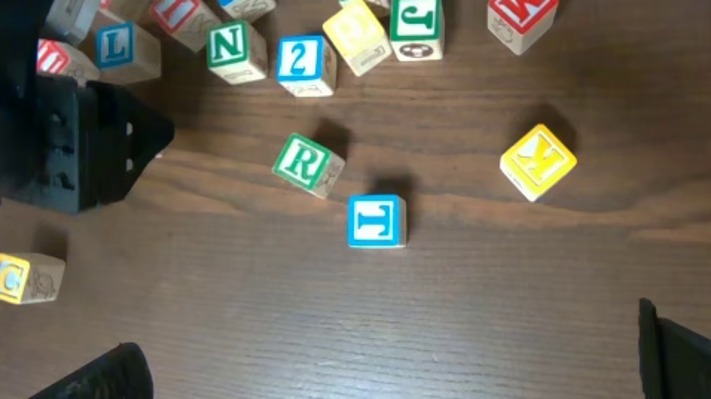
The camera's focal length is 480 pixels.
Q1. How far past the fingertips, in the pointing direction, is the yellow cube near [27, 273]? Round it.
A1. 0.20 m

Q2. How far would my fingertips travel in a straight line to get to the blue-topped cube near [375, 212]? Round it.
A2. 0.19 m

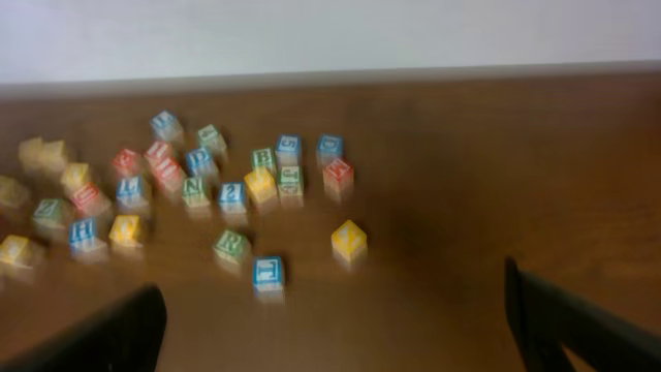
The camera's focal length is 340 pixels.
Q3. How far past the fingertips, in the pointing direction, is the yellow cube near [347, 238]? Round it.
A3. 0.25 m

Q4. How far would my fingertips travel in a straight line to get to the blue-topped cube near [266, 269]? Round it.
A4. 0.29 m

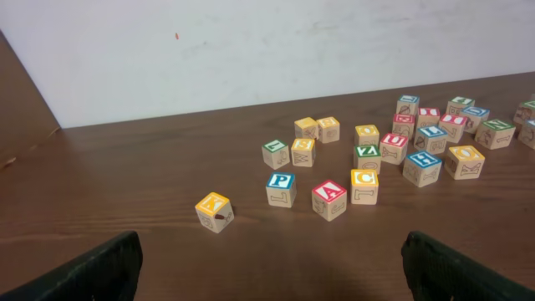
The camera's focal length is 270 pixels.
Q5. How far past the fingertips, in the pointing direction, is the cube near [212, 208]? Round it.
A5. 0.18 m

